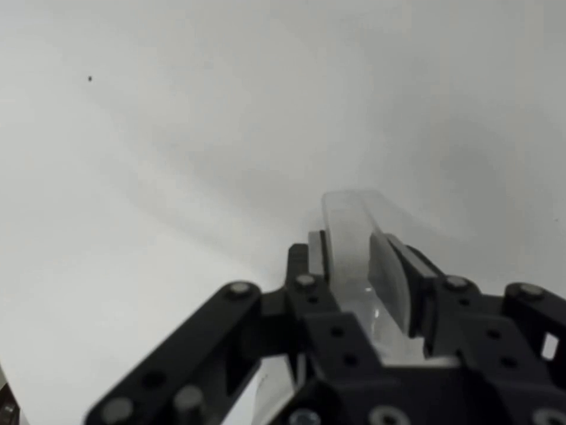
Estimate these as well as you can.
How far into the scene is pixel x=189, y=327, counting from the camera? 10.5 cm
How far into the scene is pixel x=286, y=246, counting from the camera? 23.0 cm
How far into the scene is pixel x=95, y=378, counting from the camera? 30.4 cm
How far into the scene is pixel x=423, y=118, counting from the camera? 19.1 cm
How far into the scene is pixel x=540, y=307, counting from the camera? 11.7 cm
